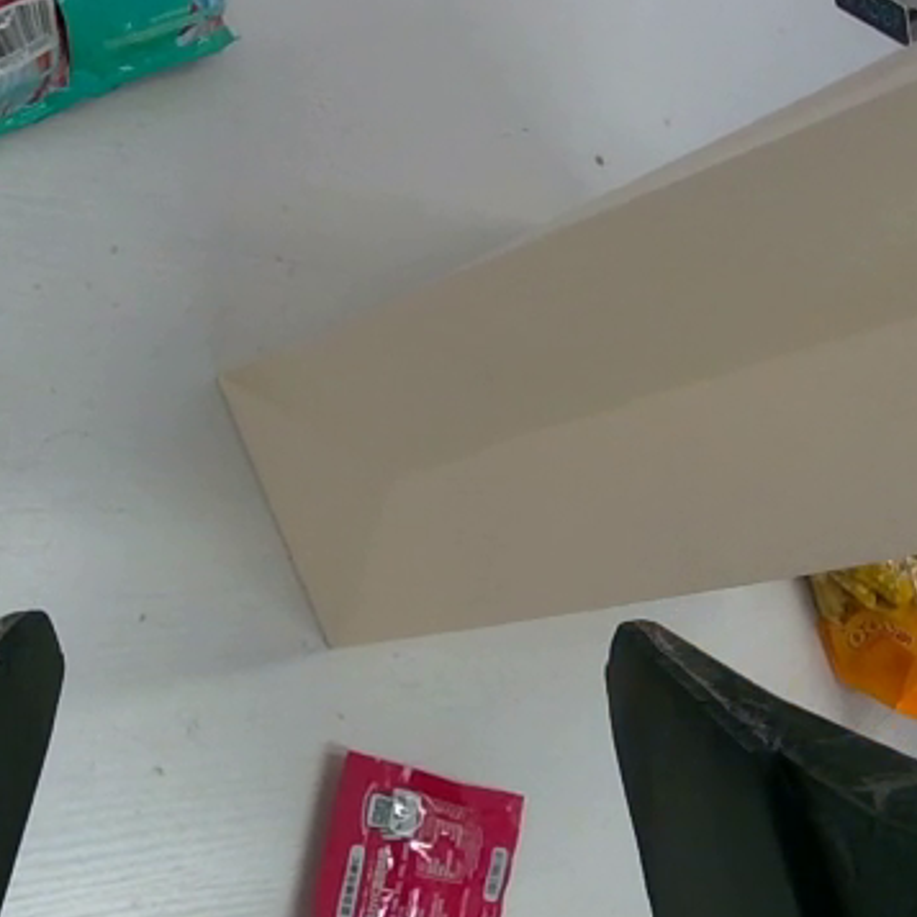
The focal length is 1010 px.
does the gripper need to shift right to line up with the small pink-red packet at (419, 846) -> Yes
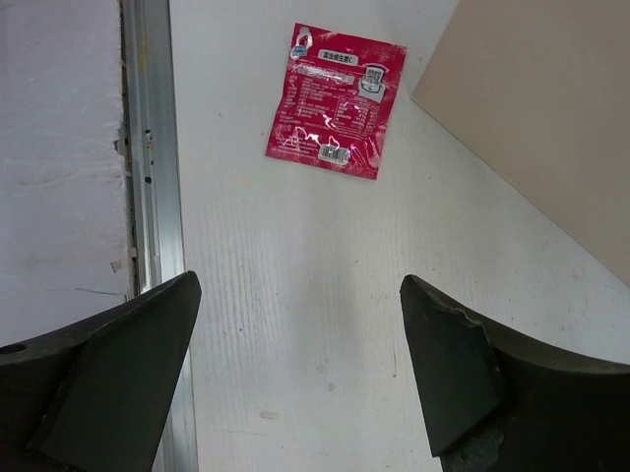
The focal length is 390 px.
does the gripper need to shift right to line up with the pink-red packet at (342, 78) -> Yes
